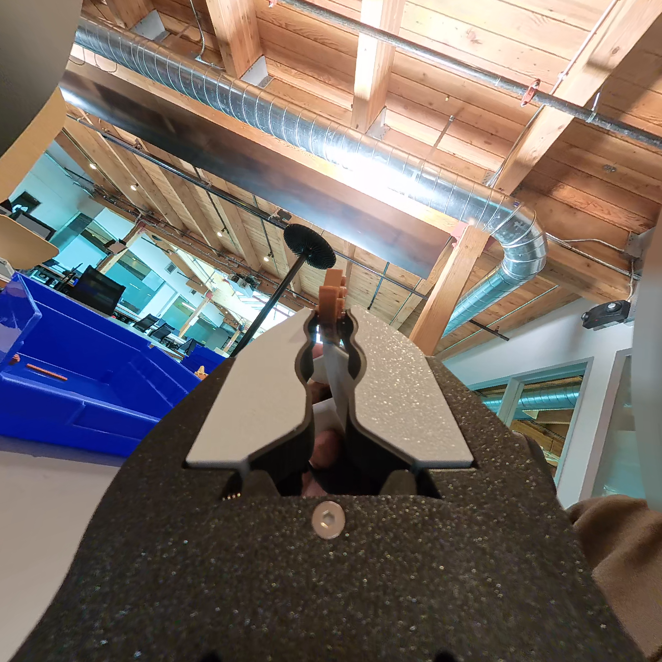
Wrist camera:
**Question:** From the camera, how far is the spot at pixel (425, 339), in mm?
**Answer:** 1958

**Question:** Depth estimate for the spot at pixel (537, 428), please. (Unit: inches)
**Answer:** 160.2

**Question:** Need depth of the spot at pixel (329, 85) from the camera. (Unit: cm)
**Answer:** 248.2

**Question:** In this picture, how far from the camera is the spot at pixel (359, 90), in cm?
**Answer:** 202.5

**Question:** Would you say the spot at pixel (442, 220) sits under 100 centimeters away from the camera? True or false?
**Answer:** False.

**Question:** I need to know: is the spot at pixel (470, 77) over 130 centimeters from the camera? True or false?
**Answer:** True.

